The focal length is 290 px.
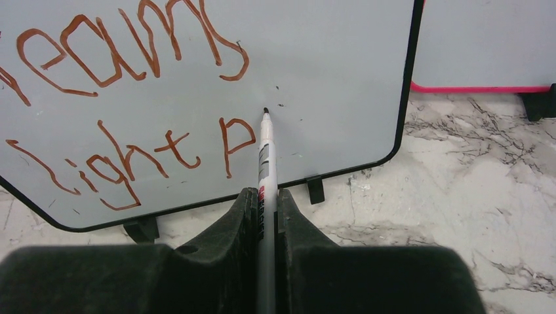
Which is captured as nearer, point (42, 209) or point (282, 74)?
point (282, 74)

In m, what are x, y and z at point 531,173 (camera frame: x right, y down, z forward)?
(0.244, 0.014, 0.272)

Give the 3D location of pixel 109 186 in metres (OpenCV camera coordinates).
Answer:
(-0.132, 0.021, 0.218)

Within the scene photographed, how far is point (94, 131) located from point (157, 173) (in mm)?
52

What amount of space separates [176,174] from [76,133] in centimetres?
7.0

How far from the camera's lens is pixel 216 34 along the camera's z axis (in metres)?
0.157

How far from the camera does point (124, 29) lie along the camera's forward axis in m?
0.149

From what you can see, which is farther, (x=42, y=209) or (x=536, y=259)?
(x=536, y=259)

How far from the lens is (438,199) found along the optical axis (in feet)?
0.882

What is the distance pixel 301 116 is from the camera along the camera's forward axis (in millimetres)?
202

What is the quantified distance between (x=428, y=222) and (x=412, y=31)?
0.579 feet

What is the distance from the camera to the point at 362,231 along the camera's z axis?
0.868 feet

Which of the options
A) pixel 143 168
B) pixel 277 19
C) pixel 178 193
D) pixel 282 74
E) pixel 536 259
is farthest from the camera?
pixel 536 259

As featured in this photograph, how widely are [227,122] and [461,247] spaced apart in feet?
0.790

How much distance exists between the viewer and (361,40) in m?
0.172

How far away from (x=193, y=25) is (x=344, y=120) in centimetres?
11.9

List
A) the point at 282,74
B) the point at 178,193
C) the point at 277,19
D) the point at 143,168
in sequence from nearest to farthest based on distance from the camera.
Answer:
the point at 277,19 < the point at 282,74 < the point at 143,168 < the point at 178,193

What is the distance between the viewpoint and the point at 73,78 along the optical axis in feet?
0.528

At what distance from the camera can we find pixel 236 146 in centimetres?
21.1

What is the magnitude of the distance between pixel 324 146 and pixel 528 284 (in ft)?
0.749

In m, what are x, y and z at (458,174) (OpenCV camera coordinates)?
(0.173, 0.015, 0.273)

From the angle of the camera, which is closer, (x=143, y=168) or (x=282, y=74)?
(x=282, y=74)

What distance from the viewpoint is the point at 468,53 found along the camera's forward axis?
9.63 inches
